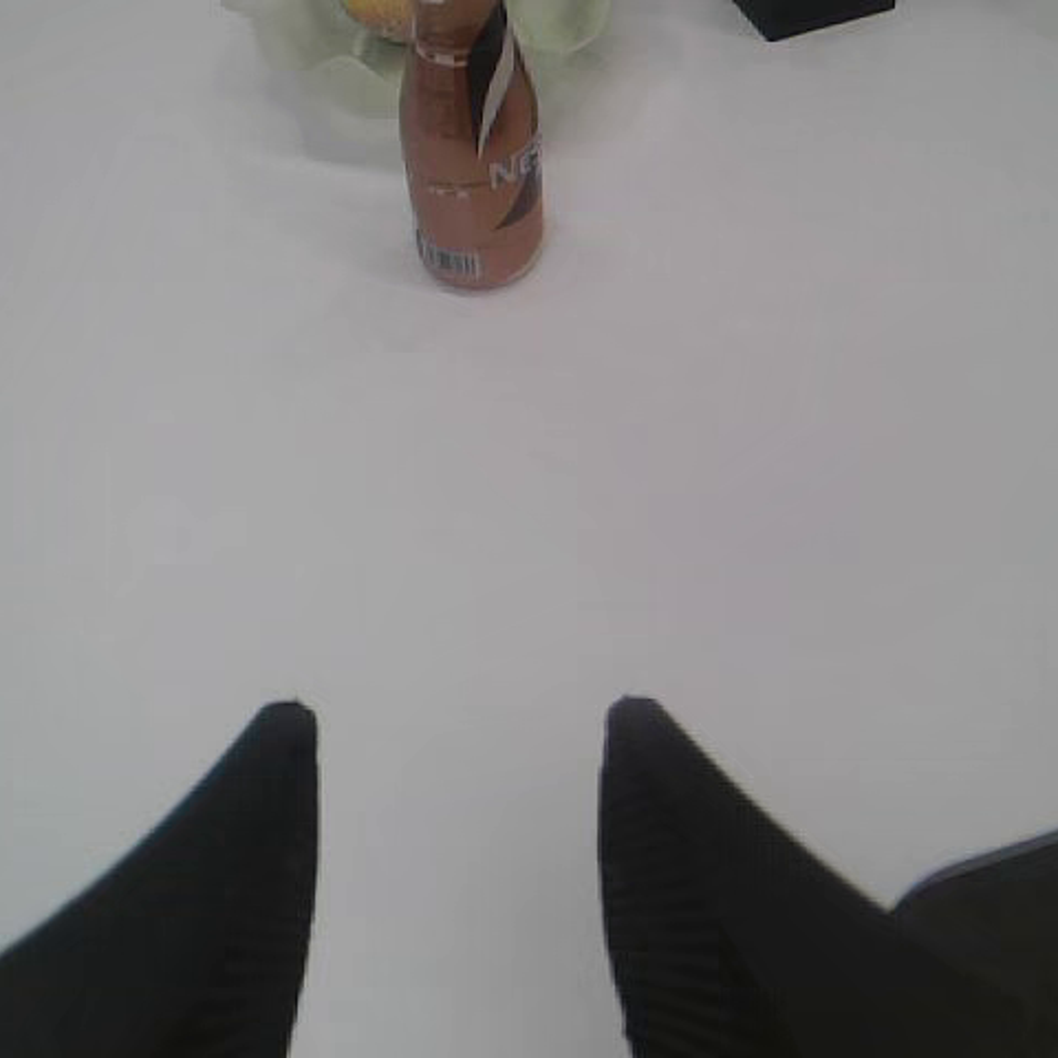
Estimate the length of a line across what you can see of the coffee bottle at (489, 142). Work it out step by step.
Actual size: about 5.5 cm
Endpoints: (403, 148), (539, 139)
Apparent size = sqrt((539 - 403)^2 + (148 - 139)^2) = 136 px
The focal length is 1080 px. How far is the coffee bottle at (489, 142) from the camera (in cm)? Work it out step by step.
Distance from the camera = focal length * actual size / apparent size = 1080 * 5.5 / 136 = 43.7 cm
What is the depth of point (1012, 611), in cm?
36.8
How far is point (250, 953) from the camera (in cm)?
8.9
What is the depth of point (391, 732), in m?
0.367
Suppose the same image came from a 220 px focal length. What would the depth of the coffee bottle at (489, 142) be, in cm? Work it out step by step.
Distance from the camera = focal length * actual size / apparent size = 220 * 5.5 / 136 = 8.9 cm
